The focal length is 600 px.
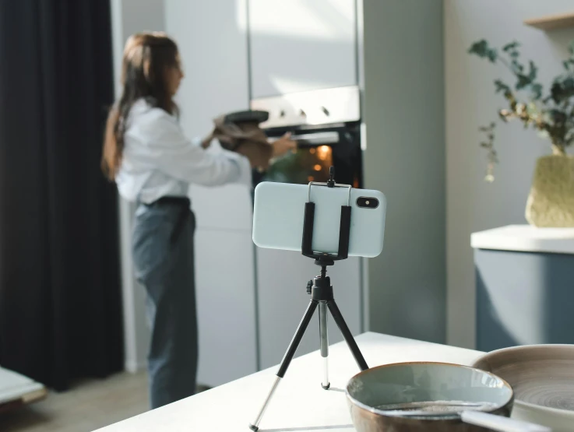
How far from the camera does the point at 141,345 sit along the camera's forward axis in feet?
11.1

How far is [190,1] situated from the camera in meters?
2.89

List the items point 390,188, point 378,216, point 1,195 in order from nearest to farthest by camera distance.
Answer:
point 378,216 < point 390,188 < point 1,195

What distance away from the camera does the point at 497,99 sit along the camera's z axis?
2553 mm

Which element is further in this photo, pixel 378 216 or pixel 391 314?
pixel 391 314

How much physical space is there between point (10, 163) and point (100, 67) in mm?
723

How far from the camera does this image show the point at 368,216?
771 millimetres

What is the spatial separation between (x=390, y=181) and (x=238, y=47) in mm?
930

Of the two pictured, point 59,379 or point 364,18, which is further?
point 59,379

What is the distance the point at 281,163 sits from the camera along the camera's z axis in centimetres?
254

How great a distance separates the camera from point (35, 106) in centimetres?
305

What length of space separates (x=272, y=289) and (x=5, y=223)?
1413mm

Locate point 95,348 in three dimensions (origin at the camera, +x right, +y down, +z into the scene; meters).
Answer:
(-1.04, 0.72, 3.26)

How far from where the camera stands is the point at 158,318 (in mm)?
2242

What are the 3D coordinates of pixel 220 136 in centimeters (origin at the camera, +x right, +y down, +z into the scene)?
(-26, -31, 234)

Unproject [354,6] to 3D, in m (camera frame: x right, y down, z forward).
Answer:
(0.25, -0.78, 2.23)

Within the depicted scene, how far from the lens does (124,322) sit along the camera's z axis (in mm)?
3416

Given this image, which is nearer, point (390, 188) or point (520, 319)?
point (520, 319)

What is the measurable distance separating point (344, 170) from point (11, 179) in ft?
5.65

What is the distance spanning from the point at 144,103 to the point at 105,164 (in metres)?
0.38

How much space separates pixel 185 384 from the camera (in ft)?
7.48

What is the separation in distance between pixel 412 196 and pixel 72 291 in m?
1.86

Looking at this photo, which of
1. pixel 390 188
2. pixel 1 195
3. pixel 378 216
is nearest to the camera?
pixel 378 216
